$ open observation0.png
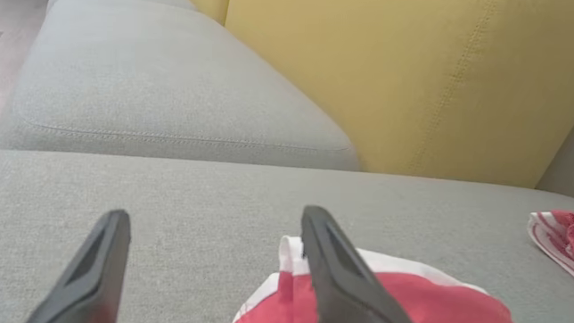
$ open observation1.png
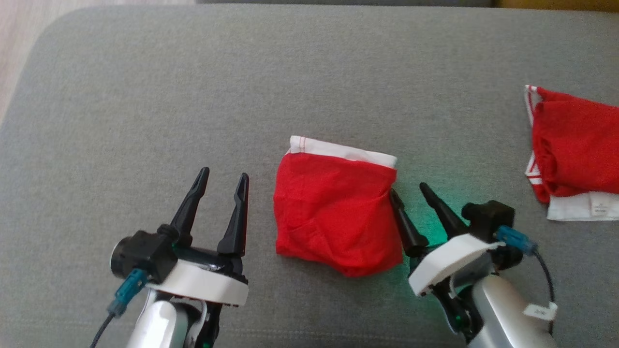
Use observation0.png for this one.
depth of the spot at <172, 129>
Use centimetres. 59.7 cm.
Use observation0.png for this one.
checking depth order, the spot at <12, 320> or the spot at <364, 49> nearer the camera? The spot at <12, 320>.
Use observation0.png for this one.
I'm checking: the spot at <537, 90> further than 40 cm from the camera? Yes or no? Yes.
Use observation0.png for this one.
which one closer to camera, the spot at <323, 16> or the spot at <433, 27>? The spot at <433, 27>.
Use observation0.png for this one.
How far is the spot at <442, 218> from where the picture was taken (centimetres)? 45.9 cm.
